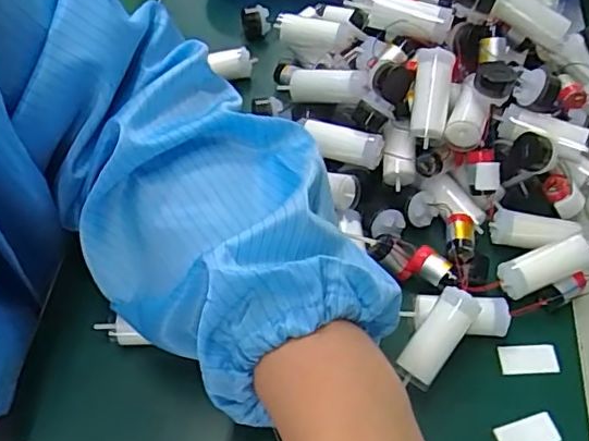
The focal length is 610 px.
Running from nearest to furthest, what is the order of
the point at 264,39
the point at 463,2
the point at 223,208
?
the point at 223,208, the point at 463,2, the point at 264,39

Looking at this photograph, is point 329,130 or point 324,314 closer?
point 324,314

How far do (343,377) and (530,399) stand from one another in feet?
0.43

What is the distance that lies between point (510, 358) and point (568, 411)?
0.04 metres

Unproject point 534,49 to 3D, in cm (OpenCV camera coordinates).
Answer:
(15.4, -11.0, 39.1)

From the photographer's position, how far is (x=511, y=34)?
38.8 centimetres

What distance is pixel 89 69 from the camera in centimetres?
26.0

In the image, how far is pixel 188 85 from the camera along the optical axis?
0.31 meters

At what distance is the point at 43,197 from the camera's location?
0.29m

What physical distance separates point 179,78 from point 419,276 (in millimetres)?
166

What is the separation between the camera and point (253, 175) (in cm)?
29.1

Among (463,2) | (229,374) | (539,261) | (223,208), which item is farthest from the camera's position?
(463,2)

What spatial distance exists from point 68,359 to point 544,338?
0.833 feet

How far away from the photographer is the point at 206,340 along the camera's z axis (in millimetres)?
238

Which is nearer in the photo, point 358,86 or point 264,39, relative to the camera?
point 358,86

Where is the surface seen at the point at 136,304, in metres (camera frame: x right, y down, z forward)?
(-0.076, 0.041, 0.297)

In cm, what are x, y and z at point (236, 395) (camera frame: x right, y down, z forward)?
(-2.5, 7.5, 26.0)

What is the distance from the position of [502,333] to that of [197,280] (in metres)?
0.17

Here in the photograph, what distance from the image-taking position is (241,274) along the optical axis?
0.23 m

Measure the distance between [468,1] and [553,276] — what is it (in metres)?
0.17

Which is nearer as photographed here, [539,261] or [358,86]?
[539,261]

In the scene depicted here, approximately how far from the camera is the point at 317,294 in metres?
0.24

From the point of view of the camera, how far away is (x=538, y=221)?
351 mm
